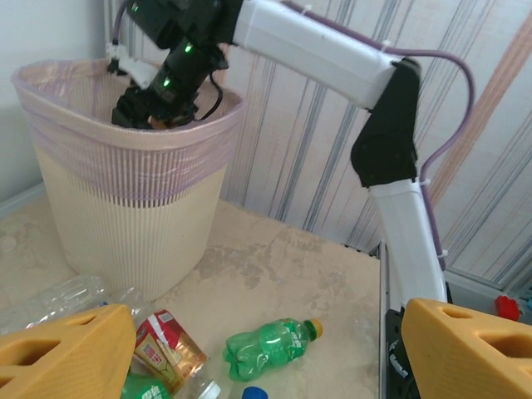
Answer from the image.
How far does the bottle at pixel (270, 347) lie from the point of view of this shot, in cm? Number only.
43.3
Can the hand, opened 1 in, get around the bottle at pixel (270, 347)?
no
